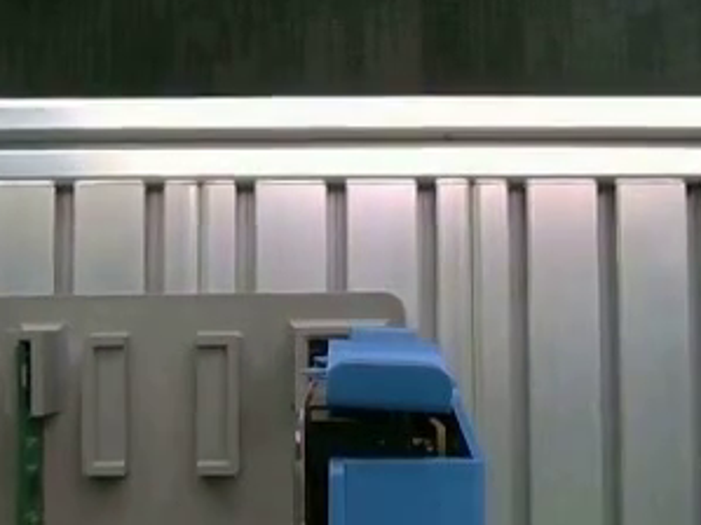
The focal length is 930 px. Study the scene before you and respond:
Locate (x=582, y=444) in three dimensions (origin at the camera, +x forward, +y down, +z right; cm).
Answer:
(40.8, 7.9, 10.1)

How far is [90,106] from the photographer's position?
1.326 feet

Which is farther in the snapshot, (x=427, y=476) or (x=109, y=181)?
(x=109, y=181)

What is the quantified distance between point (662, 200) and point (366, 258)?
134 mm

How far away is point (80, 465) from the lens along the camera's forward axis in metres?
0.38

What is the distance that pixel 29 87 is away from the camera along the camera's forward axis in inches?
48.19

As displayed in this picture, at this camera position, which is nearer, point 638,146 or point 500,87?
point 638,146

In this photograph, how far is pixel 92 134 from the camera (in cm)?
40.5

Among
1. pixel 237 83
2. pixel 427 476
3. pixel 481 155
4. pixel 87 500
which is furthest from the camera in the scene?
pixel 237 83

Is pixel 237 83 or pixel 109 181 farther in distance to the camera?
pixel 237 83

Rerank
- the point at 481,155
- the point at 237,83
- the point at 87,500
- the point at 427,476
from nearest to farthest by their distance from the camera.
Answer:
the point at 427,476
the point at 87,500
the point at 481,155
the point at 237,83

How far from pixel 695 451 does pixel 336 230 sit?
0.18m

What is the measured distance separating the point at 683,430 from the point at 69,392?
0.27 meters

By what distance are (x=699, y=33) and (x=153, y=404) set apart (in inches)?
44.12

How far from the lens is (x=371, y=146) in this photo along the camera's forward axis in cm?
41.3

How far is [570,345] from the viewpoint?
41.0 centimetres

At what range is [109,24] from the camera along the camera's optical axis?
1236 mm

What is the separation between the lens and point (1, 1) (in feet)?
4.04

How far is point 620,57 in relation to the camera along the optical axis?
1275mm

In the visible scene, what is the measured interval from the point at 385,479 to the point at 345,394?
14 mm

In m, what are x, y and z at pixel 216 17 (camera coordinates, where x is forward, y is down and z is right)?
(1.245, -0.330, -0.180)

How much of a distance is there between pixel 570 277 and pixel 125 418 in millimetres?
201

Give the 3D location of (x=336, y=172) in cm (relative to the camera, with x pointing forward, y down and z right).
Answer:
(40.9, -4.0, -0.6)
